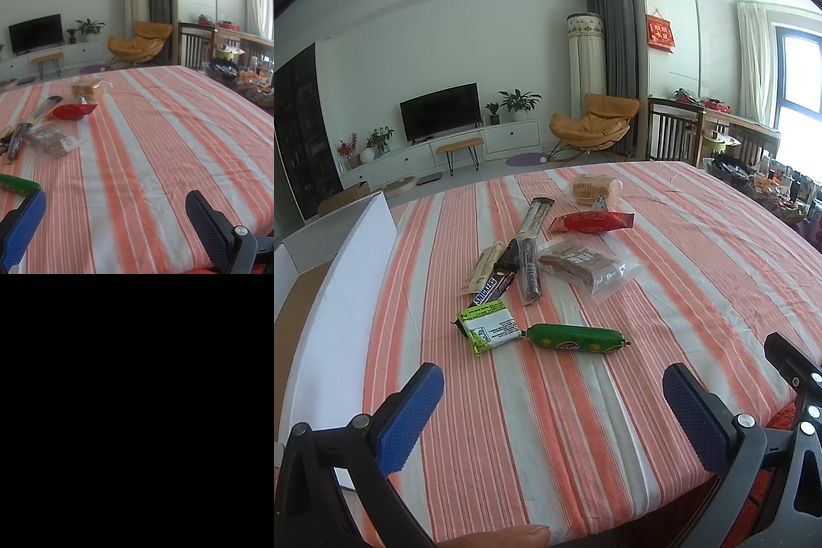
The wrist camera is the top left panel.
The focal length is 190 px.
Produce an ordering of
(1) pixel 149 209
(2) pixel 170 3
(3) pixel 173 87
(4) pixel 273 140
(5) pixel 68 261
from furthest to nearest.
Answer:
(2) pixel 170 3 → (3) pixel 173 87 → (4) pixel 273 140 → (1) pixel 149 209 → (5) pixel 68 261

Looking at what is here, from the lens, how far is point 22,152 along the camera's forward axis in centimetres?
31.1

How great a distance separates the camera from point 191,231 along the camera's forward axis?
198mm

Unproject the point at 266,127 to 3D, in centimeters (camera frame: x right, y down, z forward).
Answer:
(33.7, -2.5, 39.4)

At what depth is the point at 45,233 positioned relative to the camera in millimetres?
186

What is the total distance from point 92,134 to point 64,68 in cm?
268.5

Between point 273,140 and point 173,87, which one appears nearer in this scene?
point 273,140

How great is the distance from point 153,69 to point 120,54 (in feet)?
4.589

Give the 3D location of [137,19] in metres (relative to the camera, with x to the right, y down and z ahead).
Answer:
(0.054, -1.782, 2.416)

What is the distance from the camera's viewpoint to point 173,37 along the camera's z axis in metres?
2.355

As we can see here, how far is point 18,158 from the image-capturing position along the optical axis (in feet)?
0.972

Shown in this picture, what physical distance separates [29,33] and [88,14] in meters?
0.987

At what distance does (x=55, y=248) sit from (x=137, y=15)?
116.21 inches

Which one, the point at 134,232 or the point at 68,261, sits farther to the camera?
the point at 134,232

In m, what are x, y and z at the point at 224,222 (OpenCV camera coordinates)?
(0.044, 0.041, 0.077)

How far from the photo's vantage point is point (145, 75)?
674mm

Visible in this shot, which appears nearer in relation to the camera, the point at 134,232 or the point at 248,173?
the point at 134,232

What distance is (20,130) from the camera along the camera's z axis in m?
0.328

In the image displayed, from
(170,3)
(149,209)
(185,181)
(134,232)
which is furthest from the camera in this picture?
(170,3)

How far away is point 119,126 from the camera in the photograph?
38.6 cm

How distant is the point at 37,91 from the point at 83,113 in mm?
332

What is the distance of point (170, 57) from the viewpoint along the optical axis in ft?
8.420

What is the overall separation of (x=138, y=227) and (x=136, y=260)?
0.043 meters
